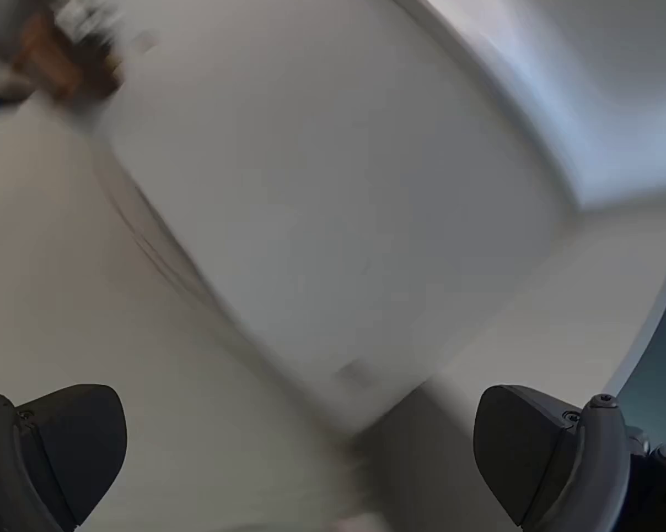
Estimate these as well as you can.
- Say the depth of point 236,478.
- Around 56.9 cm
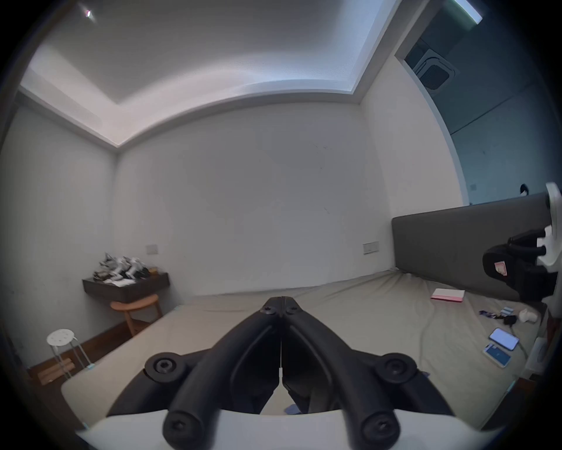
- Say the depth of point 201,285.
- Around 140.1 cm
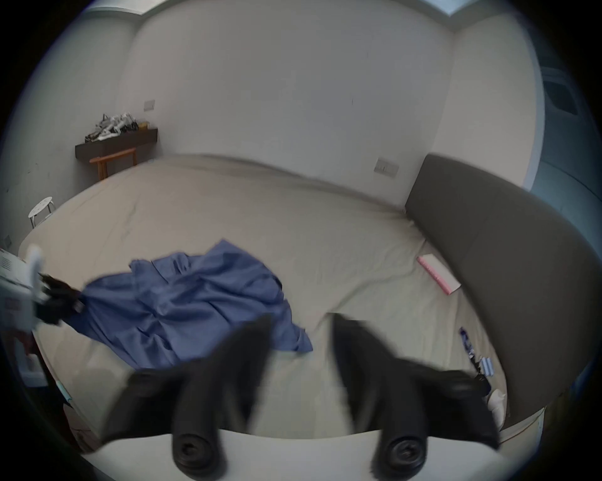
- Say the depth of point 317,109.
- Around 98.0 cm
